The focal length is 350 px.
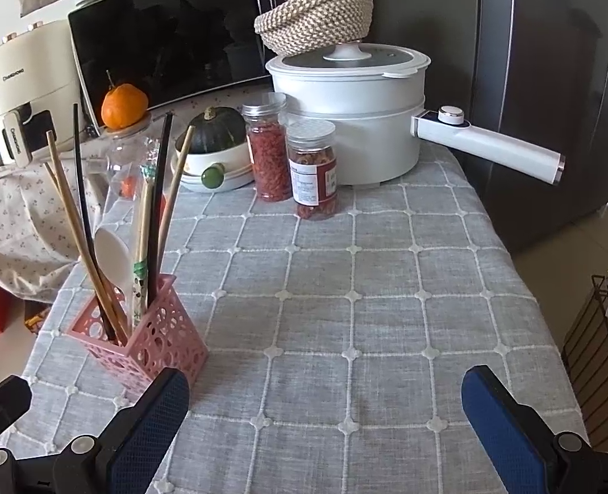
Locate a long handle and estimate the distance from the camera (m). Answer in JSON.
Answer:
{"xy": [495, 145], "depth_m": 0.374}

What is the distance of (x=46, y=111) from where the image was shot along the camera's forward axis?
0.520 m

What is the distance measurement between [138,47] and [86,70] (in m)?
0.103

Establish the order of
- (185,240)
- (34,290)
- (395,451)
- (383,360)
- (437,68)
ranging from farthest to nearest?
(34,290) > (437,68) > (185,240) > (383,360) > (395,451)

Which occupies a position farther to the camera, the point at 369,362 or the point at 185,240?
the point at 185,240

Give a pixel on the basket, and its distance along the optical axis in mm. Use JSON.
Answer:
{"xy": [142, 336], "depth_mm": 220}

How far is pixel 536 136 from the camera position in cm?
52.3

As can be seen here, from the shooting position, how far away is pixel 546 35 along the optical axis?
0.392m

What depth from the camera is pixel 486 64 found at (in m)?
0.451

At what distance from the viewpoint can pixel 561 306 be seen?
0.633m

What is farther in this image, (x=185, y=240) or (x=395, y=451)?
(x=185, y=240)

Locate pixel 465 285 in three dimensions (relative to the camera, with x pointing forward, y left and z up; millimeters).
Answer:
(340, -170, -39)

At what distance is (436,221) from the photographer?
422 millimetres

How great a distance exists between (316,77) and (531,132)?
0.413m

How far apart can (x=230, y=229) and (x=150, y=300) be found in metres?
0.230

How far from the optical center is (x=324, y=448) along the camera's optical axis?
0.235 meters

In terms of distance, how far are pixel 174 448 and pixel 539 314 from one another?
1.233ft

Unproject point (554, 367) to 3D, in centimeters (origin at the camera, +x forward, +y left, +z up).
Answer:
(24.8, -23.1, -10.8)

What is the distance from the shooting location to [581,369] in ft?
1.428

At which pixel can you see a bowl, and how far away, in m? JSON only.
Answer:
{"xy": [221, 158], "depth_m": 0.475}
